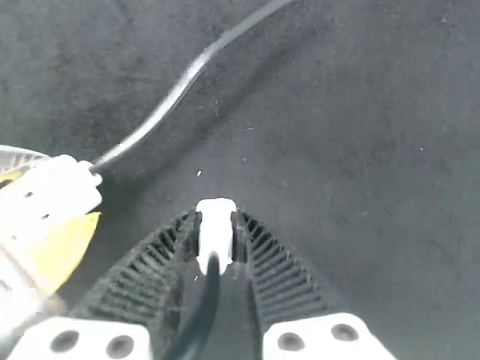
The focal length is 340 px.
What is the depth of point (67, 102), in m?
0.165
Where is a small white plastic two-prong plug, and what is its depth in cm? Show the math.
Pixel: (216, 236)
Edges: (198, 236), (235, 236)
Apparent size = 235 - 198 = 37 px
Real size ≈ 1.3 cm
Depth = focal length * real size / apparent size = 340 * 1.3 / 37 = 11.9 cm
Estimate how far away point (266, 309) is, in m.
0.084
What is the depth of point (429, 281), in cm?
19.2
